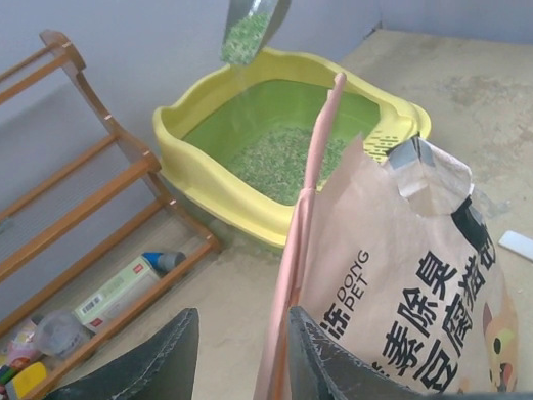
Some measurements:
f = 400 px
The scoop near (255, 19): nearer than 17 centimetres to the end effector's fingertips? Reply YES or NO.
NO
